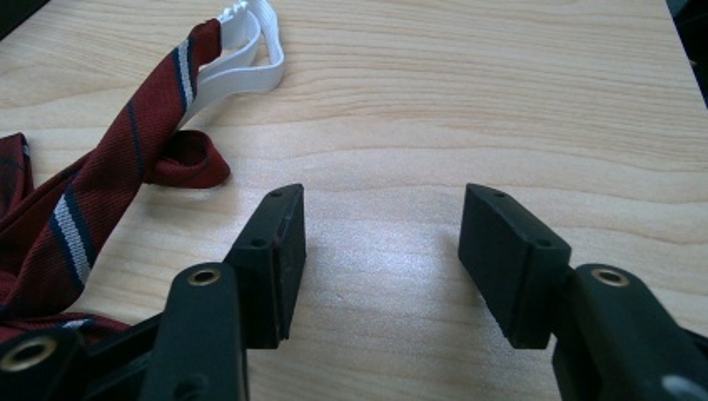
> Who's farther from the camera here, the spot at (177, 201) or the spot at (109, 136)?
I'd go with the spot at (177, 201).
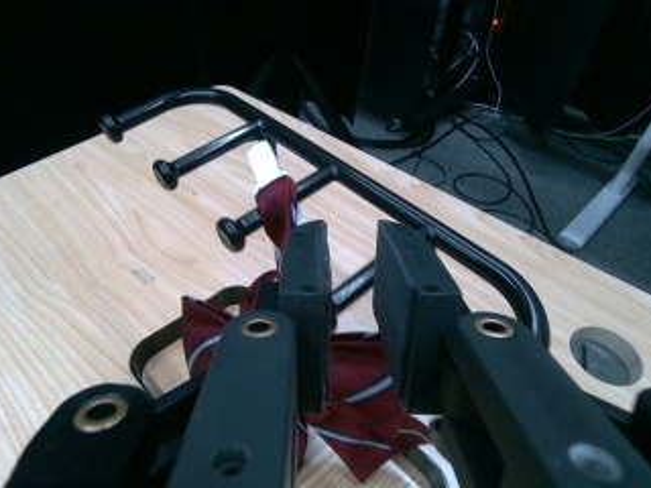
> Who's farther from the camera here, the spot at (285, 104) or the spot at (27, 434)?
I'd go with the spot at (285, 104).
